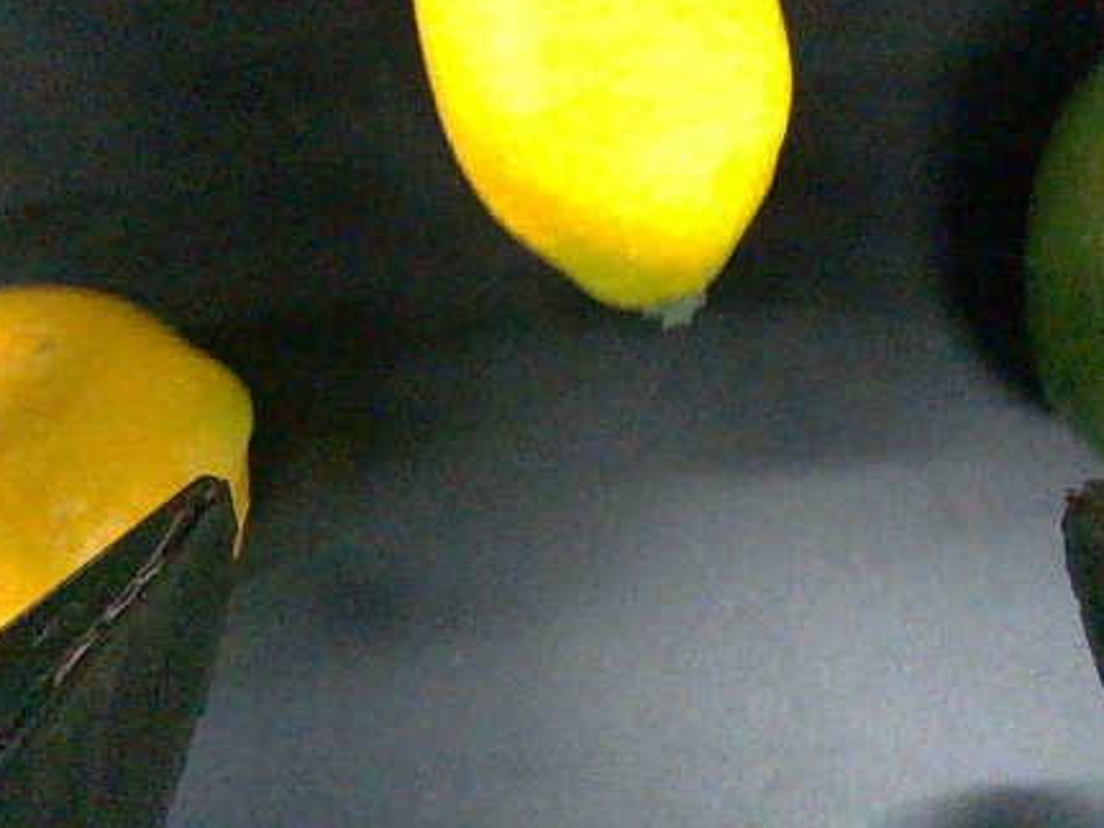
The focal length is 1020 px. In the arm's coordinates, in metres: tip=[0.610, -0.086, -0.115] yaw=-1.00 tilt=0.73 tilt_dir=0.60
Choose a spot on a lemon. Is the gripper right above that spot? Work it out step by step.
Lemon: pixel (603, 37)
Spot straight below the gripper: (614, 510)
Error right in the picture: about -0.004 m
Error up in the picture: about 0.061 m
Picture right, in the arm's axes = (cos(yaw), sin(yaw)) = (cos(-1.00), sin(-1.00)) = (0.540, -0.841)
Picture up, in the arm's axes = (-sin(yaw), cos(yaw)) = (0.841, 0.540)
Move = error right * picture right + error up * picture up = -0.004 * (0.540, -0.841) + 0.061 * (0.841, 0.540) = (0.049, 0.036) m
Goal = tip + move = (0.610, -0.086) + (0.049, 0.036) = (0.659, -0.050) m
Length of the move = sqrt(0.049^2 + 0.036^2) = 0.061 m
Lined up (within 0.02 m)? 0.061 >= 0.02, so no
